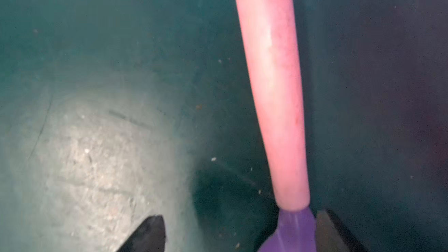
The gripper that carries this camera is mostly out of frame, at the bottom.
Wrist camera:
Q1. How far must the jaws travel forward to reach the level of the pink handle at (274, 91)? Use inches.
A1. 1.2 in

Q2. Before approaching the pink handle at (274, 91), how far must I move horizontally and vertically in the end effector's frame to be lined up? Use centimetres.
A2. 1.5 cm to the right, 4.7 cm up

